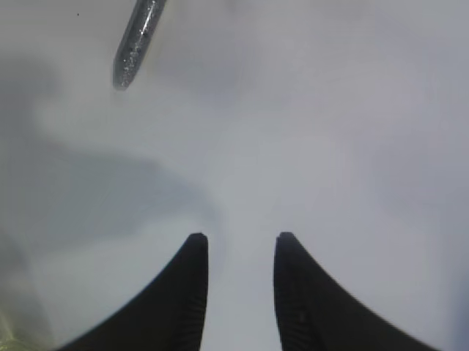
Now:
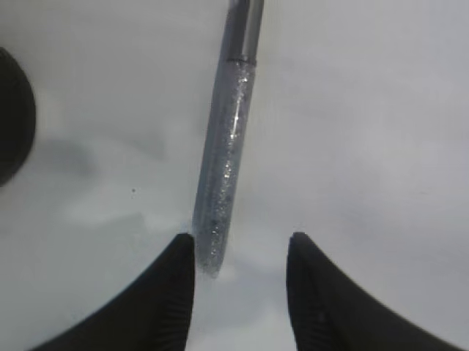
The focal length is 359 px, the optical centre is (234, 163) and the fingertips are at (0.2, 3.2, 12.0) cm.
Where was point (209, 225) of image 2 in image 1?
[126, 52]
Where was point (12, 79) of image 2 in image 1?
out of view
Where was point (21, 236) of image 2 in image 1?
out of view
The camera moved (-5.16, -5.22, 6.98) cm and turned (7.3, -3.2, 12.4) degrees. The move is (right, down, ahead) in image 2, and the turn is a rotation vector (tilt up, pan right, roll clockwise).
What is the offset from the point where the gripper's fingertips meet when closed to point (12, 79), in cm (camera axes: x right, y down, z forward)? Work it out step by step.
In image 1: out of view, so can't triangulate
Depth ≈ 15.2 cm
Right of the camera = (x - centre x) * depth / focal length = (12 - 234) * 15.2 / 359 = -9.4 cm
Down from the camera = (y - centre y) * depth / focal length = (79 - 163) * 15.2 / 359 = -3.6 cm
Offset = (right, down, depth) - fingertips = (-9.4, -3.6, 15.2) - (0.2, 3.2, 12.0) = (-9.6, -6.8, 3.2) cm
Between the fingers? no
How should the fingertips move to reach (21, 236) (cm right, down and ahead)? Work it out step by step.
In image 1: out of view, so can't triangulate
Depth ≈ 17.4 cm
Right of the camera = (x - centre x) * depth / focal length = (21 - 234) * 17.4 / 359 = -10.3 cm
Down from the camera = (y - centre y) * depth / focal length = (236 - 163) * 17.4 / 359 = 3.5 cm
Offset = (right, down, depth) - fingertips = (-10.3, 3.5, 17.4) - (0.2, 3.2, 12.0) = (-10.5, 0.3, 5.4) cm
Between the fingers? no
